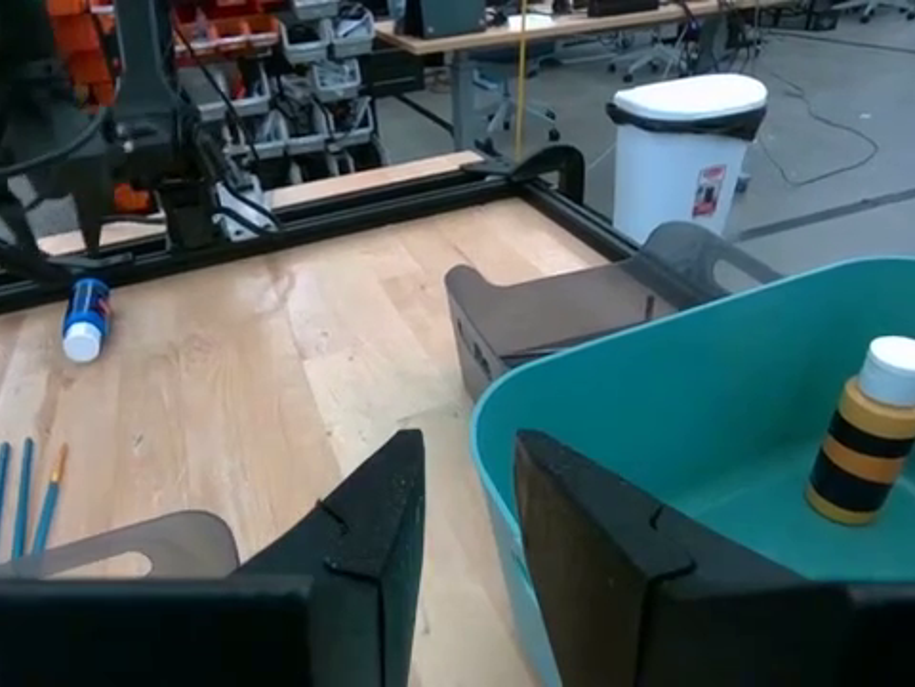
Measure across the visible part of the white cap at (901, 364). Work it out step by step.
Real size ~ 3.2 cm
Edge pixels: (889, 403), (911, 338)
Size in the image = sqrt((911 - 889)**2 + (403 - 338)**2) = 69 px
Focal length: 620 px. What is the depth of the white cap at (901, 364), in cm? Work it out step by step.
Depth = focal length * real size / size in the image = 620 * 3.2 / 69 = 28.8 cm
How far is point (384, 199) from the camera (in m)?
0.711
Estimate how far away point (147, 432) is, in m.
0.432
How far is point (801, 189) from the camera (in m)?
2.662
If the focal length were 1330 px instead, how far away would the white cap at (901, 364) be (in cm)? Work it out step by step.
Depth = focal length * real size / size in the image = 1330 * 3.2 / 69 = 61.7 cm
